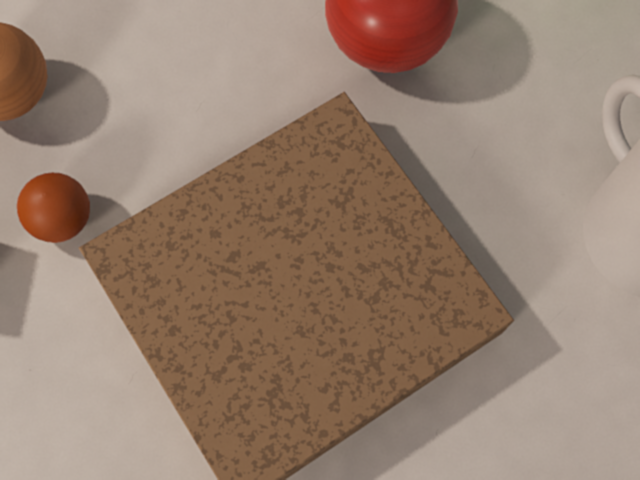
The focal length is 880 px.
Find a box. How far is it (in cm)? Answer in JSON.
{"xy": [294, 294], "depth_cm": 46.9}
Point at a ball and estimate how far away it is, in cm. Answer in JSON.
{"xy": [53, 207], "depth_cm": 47.9}
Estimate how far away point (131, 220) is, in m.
0.482
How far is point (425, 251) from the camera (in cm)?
47.7
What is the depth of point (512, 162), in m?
0.532
